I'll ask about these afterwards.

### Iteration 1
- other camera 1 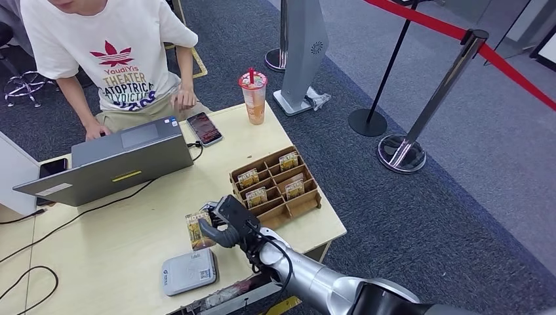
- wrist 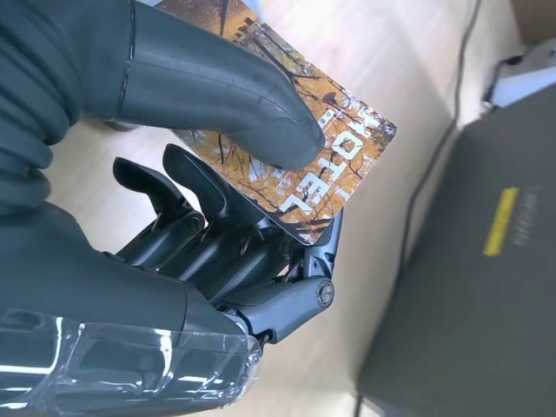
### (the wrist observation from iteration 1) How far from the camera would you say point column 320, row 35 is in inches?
12.8 inches.


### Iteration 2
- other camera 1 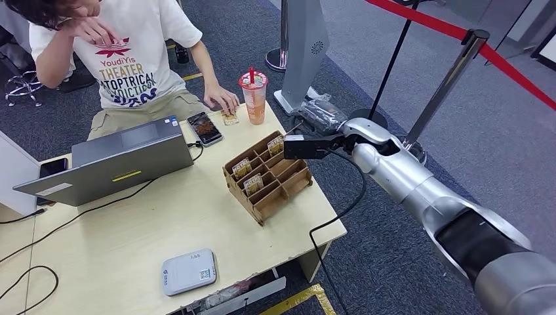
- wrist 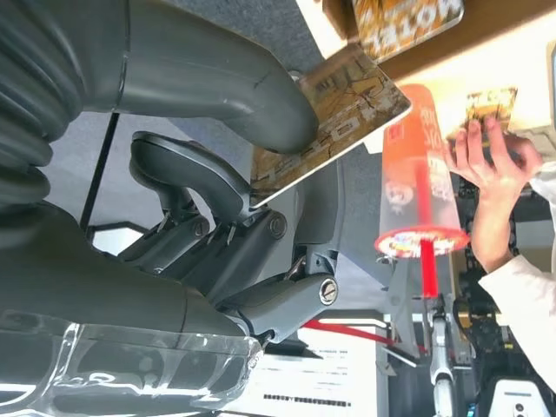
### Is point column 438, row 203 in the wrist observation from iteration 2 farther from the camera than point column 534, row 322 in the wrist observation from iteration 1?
Yes.

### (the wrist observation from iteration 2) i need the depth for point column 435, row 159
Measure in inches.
15.0 inches.

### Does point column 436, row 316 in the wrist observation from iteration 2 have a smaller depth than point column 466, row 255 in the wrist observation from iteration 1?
No.

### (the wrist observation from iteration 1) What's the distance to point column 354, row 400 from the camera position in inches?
13.7 inches.

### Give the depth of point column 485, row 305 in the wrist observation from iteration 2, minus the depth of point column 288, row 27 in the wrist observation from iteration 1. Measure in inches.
59.7 inches.

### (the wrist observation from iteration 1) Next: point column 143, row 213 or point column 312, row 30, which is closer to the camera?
Point column 143, row 213.

